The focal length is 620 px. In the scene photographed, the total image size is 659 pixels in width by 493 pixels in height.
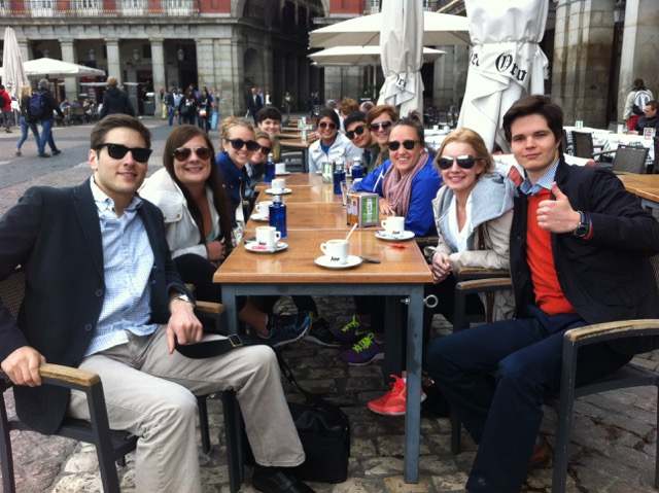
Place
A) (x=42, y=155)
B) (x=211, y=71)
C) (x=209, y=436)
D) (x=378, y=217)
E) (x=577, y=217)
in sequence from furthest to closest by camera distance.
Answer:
(x=211, y=71)
(x=42, y=155)
(x=378, y=217)
(x=209, y=436)
(x=577, y=217)

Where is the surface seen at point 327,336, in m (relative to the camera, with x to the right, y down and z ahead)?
(-0.01, 0.61, 4.18)

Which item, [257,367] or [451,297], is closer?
[257,367]

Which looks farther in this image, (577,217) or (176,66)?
(176,66)

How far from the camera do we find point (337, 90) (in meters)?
31.8

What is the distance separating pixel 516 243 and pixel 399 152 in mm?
1422

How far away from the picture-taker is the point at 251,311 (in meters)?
3.75

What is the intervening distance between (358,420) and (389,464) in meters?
0.44

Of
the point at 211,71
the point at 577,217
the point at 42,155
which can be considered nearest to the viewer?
the point at 577,217

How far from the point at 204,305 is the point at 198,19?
114 feet

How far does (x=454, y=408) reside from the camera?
106 inches

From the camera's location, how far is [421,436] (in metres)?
3.06

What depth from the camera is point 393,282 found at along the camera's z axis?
8.21 feet

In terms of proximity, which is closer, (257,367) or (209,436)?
(257,367)

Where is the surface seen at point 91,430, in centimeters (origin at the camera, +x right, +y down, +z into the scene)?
(-81, 62, 208)

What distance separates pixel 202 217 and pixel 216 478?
144 centimetres

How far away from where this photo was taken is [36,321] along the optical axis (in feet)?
7.27

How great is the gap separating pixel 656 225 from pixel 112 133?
2.17 m

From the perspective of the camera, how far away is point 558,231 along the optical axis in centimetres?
239

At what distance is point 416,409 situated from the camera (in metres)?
2.66

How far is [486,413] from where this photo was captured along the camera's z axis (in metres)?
2.62

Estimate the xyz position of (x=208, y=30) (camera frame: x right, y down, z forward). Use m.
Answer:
(-6.74, -12.05, 34.28)

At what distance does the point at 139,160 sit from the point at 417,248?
136 cm
